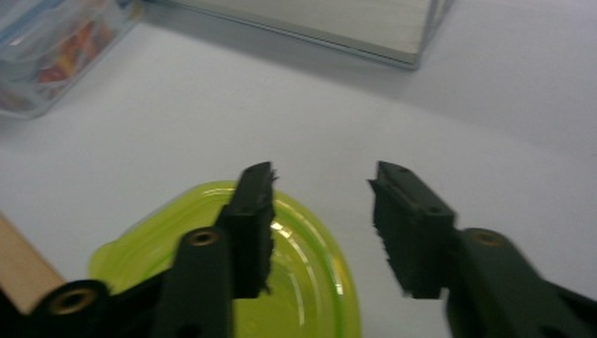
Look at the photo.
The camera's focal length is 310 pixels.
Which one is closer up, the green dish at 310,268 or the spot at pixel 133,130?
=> The green dish at 310,268
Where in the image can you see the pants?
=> Can't see any pants
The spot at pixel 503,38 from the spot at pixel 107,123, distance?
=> Approx. 35.8cm
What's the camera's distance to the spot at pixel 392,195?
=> Approx. 8.4cm
